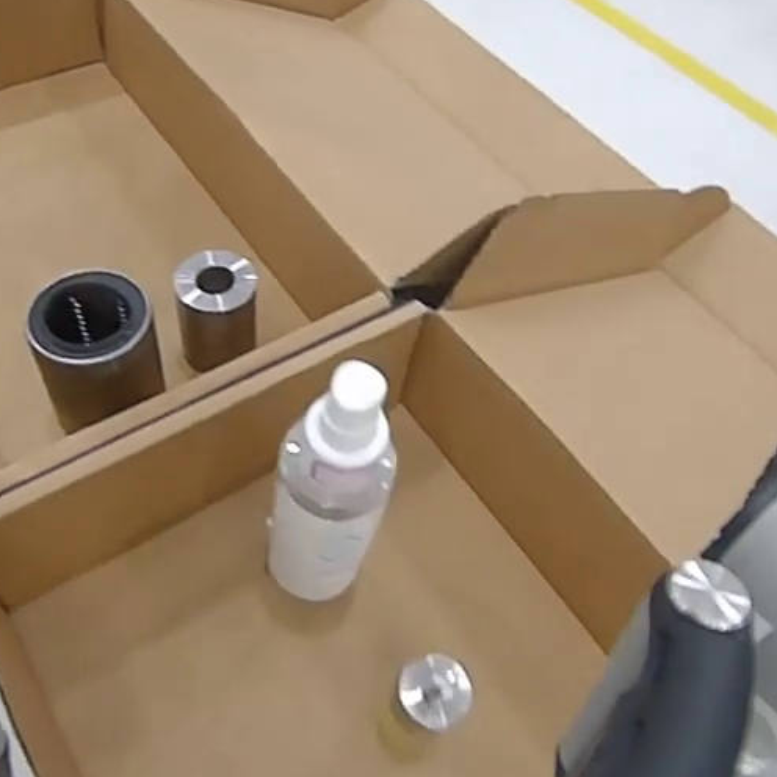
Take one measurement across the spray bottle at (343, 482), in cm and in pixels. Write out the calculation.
Actual span ~ 3.9 cm
Edge pixels: (275, 472), (392, 490)
Span in the image = sqrt((392 - 275)**2 + (490 - 472)**2) = 118 px
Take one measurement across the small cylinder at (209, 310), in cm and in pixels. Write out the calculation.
Actual span ~ 3.6 cm
Edge pixels: (178, 314), (256, 305)
Span in the image = sqrt((256 - 178)**2 + (314 - 305)**2) = 79 px
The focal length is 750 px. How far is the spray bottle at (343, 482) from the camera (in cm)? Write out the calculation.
Distance = focal length * actual span / span in the image = 750 * 3.9 / 118 = 24.8 cm
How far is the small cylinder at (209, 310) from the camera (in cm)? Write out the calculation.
Distance = focal length * actual span / span in the image = 750 * 3.6 / 79 = 34.2 cm
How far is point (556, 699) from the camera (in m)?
0.305
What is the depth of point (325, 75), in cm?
49.6
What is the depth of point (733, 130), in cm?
171.7
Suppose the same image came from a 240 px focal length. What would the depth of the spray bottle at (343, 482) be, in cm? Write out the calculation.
Distance = focal length * actual span / span in the image = 240 * 3.9 / 118 = 7.9 cm
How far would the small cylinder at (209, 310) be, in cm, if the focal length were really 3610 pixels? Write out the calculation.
Distance = focal length * actual span / span in the image = 3610 * 3.6 / 79 = 164.5 cm
